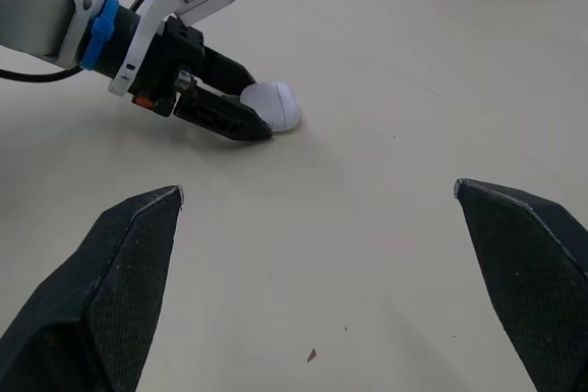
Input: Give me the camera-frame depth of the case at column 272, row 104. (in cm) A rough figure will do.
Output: 31 centimeters
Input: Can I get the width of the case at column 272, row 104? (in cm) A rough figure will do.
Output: 5 centimeters
